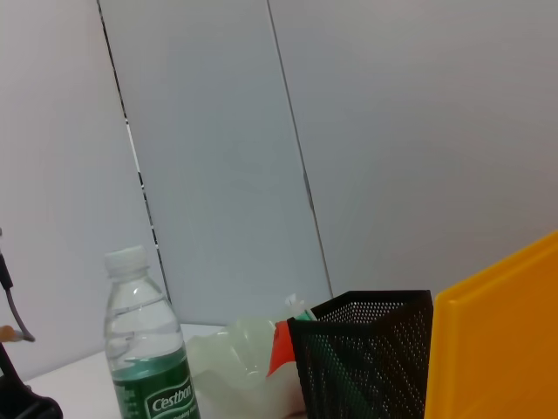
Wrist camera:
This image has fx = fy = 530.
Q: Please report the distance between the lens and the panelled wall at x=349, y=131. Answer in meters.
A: Around 0.605 m
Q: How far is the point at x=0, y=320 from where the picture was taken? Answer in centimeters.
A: Around 78.0 cm
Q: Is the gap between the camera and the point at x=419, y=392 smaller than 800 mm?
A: Yes
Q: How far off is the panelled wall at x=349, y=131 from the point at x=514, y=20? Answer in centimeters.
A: Around 20.5 cm
